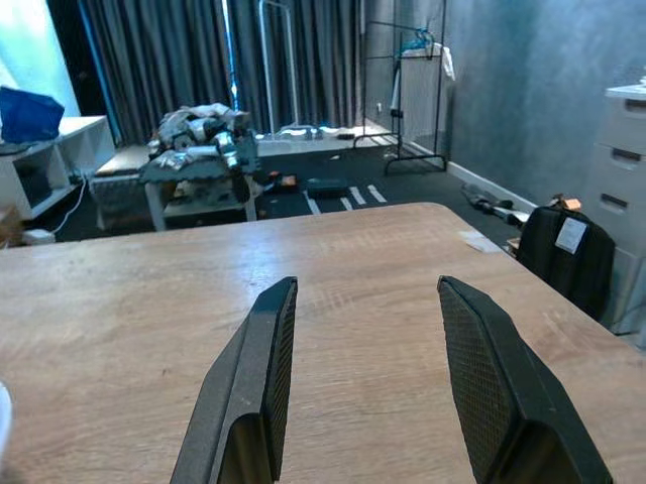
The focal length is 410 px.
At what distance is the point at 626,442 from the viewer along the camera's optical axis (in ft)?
0.709

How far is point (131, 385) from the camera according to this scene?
0.265 metres

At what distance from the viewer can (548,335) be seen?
29.5 cm

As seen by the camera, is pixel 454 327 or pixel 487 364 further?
pixel 454 327

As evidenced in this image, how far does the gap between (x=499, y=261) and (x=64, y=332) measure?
384 mm

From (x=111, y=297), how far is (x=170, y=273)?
0.056 metres

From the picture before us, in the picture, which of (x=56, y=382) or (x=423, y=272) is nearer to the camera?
(x=56, y=382)

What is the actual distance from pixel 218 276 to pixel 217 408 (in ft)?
1.101

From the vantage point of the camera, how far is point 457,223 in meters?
0.486

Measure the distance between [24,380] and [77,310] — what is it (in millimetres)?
85

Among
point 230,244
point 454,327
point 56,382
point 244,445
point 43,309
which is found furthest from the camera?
point 230,244

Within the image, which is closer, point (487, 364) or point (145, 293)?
point (487, 364)

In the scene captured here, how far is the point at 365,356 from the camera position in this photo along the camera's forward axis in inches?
10.95

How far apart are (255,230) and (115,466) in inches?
12.01

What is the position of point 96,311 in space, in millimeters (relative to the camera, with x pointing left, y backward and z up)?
(194, -348, -65)

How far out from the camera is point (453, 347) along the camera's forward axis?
0.327ft

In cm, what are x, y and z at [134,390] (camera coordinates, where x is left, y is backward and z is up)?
(12.1, -26.1, -10.0)

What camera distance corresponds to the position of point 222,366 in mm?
74

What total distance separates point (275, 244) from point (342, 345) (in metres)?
0.186

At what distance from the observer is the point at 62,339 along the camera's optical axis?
12.39 inches

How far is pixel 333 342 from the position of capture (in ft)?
0.961

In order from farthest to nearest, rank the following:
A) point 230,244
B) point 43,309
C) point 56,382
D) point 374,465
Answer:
1. point 230,244
2. point 43,309
3. point 56,382
4. point 374,465

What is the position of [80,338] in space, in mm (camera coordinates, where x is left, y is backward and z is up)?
(188, -315, -80)
